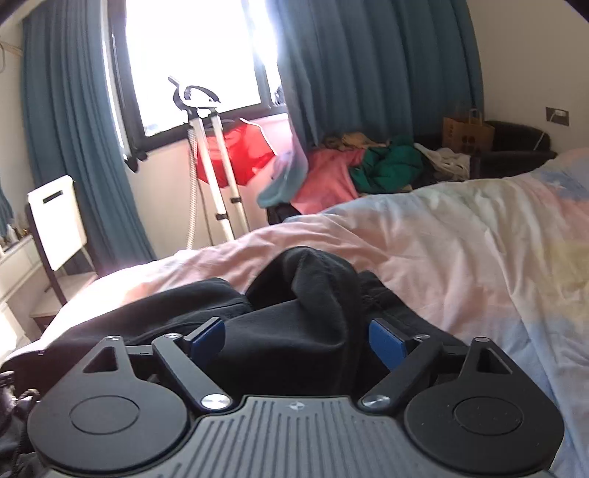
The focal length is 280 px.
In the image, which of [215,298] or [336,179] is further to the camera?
[336,179]

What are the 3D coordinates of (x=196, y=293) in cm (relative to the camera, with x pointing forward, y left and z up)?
(32.8, 13.1, -4.7)

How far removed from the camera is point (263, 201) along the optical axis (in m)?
1.269

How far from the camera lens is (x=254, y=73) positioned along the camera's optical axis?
1.395 m

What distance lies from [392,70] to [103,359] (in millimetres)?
1782

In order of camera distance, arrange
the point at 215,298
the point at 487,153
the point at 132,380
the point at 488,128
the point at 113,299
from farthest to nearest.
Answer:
1. the point at 488,128
2. the point at 487,153
3. the point at 113,299
4. the point at 215,298
5. the point at 132,380

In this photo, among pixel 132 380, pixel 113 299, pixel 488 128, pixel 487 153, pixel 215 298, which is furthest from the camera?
pixel 488 128

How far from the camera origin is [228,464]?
41 mm

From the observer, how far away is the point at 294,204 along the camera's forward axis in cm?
119.6

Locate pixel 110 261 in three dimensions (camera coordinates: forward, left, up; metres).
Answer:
(1.480, 1.240, -0.032)

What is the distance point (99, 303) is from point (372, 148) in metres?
1.187

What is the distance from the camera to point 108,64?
1.109m

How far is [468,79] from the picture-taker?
1.343 meters

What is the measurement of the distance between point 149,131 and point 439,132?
6.195 feet

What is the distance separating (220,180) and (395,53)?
1.271 meters

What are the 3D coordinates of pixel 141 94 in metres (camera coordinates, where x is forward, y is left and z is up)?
(1.326, 1.032, 1.053)

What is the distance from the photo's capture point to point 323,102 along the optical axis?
51.98 inches

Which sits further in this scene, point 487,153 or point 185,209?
point 185,209

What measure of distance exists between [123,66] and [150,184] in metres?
0.887

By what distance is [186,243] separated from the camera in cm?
163.2

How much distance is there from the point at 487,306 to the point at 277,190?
1091 mm

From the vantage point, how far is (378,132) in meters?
1.468
